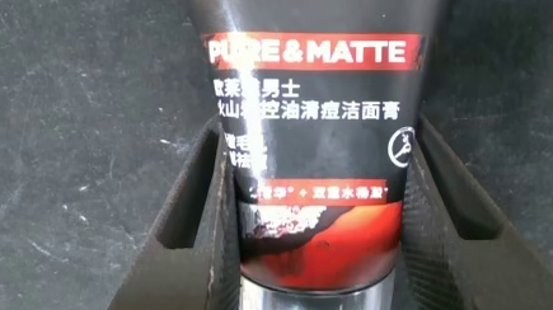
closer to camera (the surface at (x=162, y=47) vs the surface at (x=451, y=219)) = the surface at (x=451, y=219)
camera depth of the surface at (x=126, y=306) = 6.9 centimetres
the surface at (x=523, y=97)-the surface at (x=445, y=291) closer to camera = the surface at (x=445, y=291)
